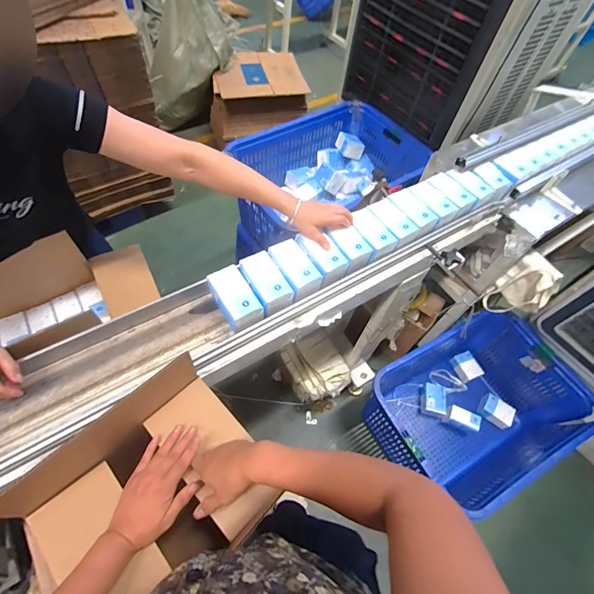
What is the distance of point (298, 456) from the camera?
44.8 cm

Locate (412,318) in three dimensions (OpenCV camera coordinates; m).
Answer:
(0.500, 0.090, 1.540)

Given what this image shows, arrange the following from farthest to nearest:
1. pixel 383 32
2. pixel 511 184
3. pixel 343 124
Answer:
pixel 343 124
pixel 383 32
pixel 511 184

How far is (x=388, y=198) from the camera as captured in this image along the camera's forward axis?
2.902 ft

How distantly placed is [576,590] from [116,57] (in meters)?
2.548

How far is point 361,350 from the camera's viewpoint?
4.436ft

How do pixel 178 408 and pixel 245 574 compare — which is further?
pixel 178 408

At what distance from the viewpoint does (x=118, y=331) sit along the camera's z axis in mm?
713

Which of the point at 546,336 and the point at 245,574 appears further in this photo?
the point at 546,336

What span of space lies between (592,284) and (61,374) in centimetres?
152.2

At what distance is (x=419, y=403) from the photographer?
1617mm

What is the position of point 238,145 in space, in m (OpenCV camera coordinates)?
(-0.226, -0.583, 1.315)

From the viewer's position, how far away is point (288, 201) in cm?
73.7

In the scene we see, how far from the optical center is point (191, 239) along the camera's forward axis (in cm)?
215.7

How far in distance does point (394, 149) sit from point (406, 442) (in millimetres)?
1166

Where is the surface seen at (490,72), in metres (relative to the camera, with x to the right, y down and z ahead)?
(0.633, -0.740, 1.146)

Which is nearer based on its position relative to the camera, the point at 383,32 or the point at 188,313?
the point at 188,313

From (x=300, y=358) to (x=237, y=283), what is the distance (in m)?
0.775

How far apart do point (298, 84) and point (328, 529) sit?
7.844ft

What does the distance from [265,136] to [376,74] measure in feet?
1.916

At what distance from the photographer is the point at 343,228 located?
2.650 ft

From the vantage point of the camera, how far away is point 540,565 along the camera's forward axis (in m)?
1.435

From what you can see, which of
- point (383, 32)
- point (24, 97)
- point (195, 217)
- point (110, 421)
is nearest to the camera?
point (110, 421)
